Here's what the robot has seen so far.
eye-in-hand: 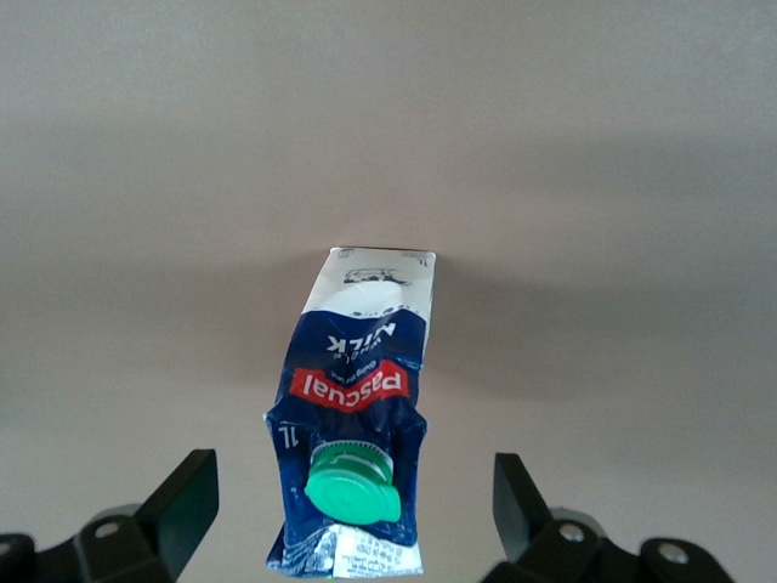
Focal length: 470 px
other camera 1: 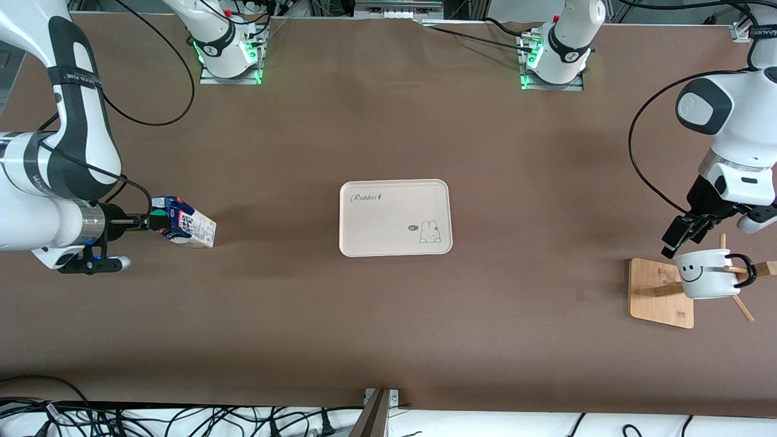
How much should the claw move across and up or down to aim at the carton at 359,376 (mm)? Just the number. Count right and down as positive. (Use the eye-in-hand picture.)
[-2, -21]
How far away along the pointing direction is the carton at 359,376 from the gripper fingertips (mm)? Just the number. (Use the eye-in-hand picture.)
34
